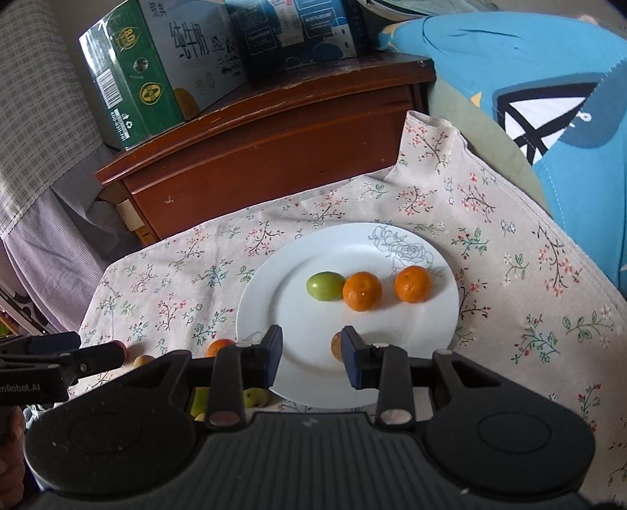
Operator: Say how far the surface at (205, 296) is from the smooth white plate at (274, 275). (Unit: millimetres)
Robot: 93 mm
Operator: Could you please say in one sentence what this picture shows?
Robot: A black gripper is held over a floral cloth with a white plate carrying small orange and green fruits, beside a reddish-brown wooden piece of furniture with boxes on top.
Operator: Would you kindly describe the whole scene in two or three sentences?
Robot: A white plate with a few small orange and green fruits rests on a pale cloth with a floral pattern, and more fruits lie on the cloth near the black gripper jaws in the foreground. Behind it is a reddish-brown wooden piece of furniture with boxes on top. Blue fabric with a cartoon-like design is on the right, and checked and striped fabric is on the left.
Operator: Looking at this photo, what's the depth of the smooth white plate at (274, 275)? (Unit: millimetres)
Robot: 310 mm
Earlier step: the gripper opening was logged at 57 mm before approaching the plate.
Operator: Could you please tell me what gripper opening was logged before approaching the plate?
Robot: The logged gripper opening was 57 mm.
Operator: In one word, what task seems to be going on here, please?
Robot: Sorting
